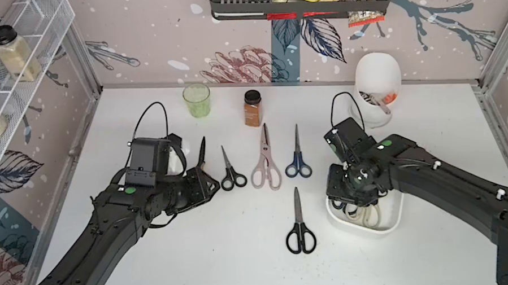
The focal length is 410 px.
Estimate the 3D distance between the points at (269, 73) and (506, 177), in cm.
69.8
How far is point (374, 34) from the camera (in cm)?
117.8
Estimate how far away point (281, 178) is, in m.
1.025
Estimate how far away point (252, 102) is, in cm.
106.9
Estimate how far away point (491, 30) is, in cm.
117.5
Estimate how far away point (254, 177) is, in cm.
102.9
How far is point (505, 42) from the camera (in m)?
1.154
